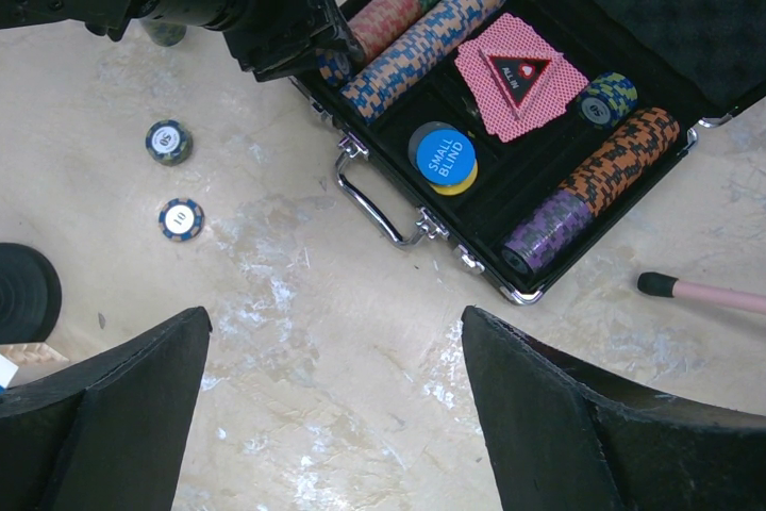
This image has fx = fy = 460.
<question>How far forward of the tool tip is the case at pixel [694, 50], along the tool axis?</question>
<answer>287 mm</answer>
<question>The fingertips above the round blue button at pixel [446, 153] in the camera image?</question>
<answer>no</answer>
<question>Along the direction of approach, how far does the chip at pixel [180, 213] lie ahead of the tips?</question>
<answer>240 mm</answer>
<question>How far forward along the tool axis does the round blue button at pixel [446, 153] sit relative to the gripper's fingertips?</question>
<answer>257 mm</answer>
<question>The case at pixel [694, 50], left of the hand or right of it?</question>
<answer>right</answer>
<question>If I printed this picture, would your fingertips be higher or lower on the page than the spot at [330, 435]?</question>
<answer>higher</answer>
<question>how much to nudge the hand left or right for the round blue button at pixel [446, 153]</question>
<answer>right by 96 mm</answer>
